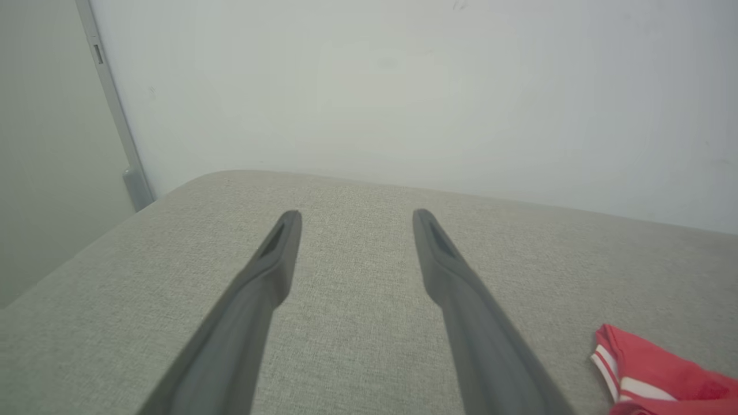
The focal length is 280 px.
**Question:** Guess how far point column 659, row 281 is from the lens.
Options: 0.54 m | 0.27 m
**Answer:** 0.27 m

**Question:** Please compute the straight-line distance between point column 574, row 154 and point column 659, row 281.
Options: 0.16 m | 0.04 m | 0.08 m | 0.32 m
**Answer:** 0.32 m

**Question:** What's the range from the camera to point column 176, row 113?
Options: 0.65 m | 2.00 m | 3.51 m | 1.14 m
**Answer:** 0.65 m

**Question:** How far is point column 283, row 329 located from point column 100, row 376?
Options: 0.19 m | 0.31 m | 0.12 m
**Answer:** 0.12 m

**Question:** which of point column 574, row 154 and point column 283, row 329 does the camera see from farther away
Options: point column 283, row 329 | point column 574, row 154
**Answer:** point column 574, row 154

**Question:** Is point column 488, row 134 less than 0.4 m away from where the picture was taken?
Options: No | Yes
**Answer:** No

